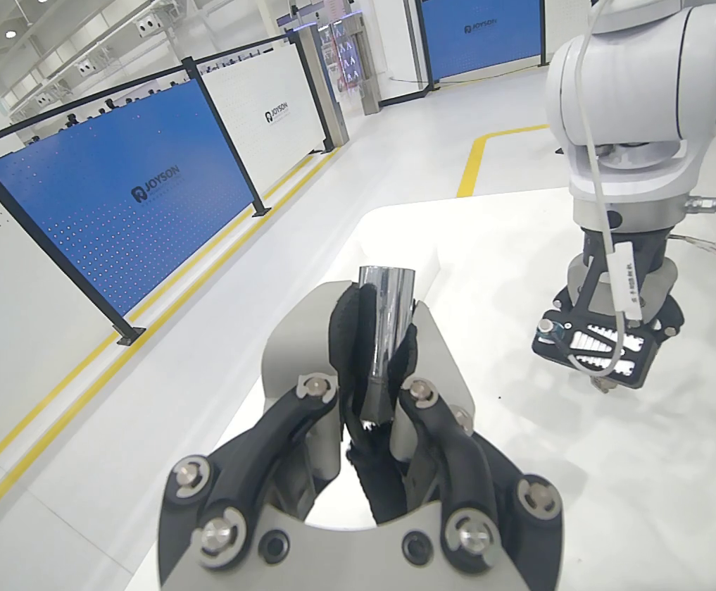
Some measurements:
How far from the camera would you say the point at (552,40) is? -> Approximately 3.95 metres.
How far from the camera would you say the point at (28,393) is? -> Approximately 1.60 metres.
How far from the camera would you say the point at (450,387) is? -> Approximately 0.10 metres.
